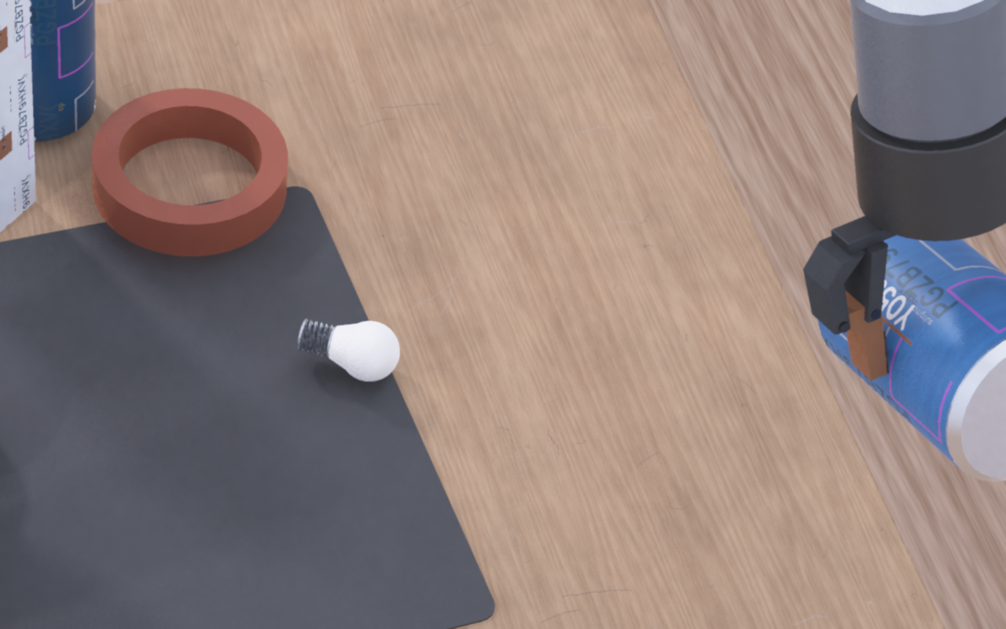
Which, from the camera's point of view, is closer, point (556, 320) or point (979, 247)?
point (556, 320)

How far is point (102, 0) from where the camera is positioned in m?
2.876

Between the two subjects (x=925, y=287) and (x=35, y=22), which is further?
(x=35, y=22)

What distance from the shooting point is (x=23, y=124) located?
151.4cm

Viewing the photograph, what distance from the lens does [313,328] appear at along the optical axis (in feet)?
4.879

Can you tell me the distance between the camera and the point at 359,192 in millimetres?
1591

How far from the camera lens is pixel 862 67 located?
3.790 ft

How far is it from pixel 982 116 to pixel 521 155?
50.6 cm

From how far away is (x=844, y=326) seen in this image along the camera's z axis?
3.932ft

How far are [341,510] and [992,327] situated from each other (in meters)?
0.381

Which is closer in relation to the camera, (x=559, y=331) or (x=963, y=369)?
(x=963, y=369)

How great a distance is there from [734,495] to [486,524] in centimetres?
12.8

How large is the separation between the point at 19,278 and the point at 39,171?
81 millimetres

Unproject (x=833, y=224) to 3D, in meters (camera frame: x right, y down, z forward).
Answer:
(0.311, -0.085, 2.757)

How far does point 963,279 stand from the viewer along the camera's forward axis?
1223 millimetres

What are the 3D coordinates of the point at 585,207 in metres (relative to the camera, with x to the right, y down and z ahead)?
(0.045, -0.059, 1.600)

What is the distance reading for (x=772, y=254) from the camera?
2.723 m
